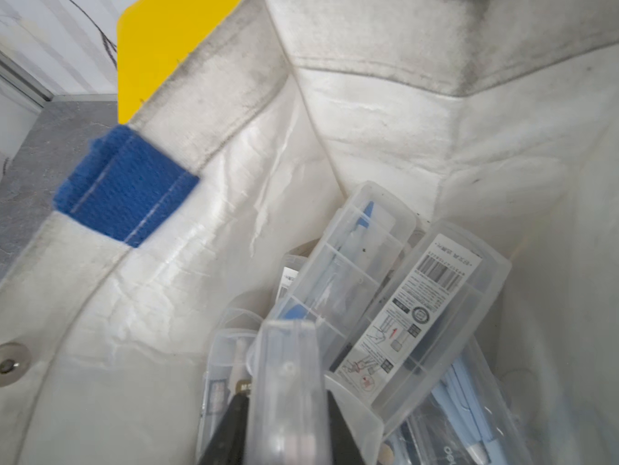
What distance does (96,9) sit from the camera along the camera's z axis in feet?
1.338

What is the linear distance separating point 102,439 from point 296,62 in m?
0.169

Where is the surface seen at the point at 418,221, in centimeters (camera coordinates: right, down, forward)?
(6.3, -0.6, 19.1)

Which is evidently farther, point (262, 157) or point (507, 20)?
point (262, 157)

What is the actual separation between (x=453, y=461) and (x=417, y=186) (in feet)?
0.419

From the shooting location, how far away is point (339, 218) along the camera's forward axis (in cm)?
19.2

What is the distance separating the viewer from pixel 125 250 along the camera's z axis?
12.4cm

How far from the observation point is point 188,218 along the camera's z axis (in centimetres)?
13.4

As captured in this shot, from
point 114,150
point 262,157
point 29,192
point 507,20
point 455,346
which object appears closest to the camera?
point 507,20

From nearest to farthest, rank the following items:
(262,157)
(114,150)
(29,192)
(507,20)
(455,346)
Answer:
(507,20)
(114,150)
(262,157)
(455,346)
(29,192)

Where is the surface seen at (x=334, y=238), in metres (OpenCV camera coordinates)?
(0.014, 0.003, 0.190)

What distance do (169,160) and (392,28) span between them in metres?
0.086

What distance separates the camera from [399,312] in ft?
0.561

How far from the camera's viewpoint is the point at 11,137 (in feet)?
1.928

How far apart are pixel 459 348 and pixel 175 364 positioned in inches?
6.05

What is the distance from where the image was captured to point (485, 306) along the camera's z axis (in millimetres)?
165

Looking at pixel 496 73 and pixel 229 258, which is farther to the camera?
pixel 229 258

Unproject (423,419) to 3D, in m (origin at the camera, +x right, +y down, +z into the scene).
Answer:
(0.059, 0.092, 0.169)

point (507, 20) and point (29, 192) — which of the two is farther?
point (29, 192)

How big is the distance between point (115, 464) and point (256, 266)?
0.114m

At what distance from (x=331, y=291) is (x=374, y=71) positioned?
112 millimetres

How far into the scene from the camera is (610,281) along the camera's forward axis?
0.362 ft

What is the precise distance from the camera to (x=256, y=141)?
0.441 ft
